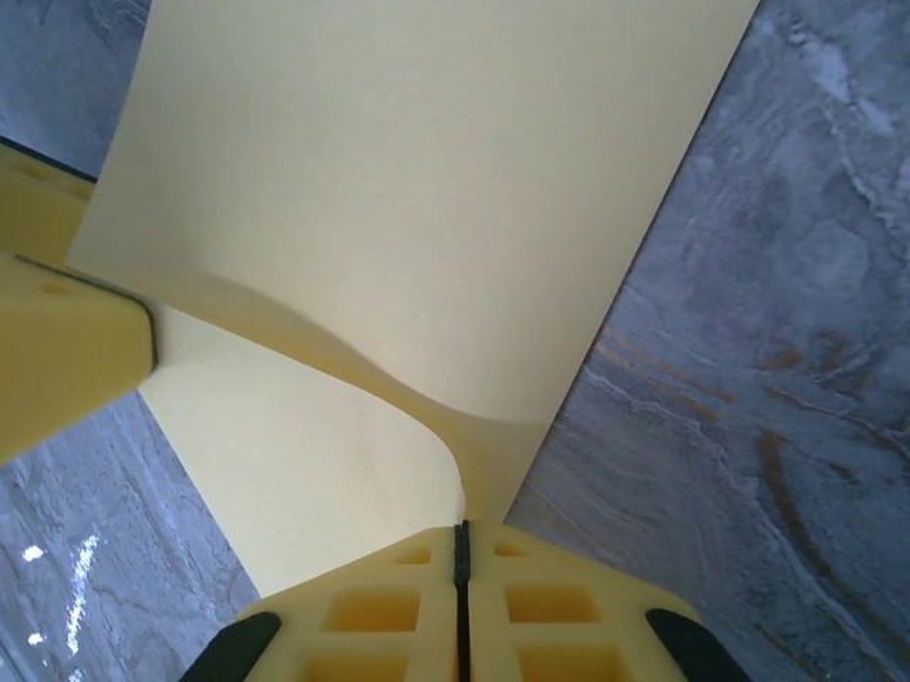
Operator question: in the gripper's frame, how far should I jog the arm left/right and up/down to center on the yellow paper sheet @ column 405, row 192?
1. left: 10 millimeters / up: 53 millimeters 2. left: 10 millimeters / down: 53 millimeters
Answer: 1. left: 10 millimeters / up: 53 millimeters
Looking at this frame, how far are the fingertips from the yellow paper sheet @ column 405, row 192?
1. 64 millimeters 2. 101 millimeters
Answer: 1. 64 millimeters
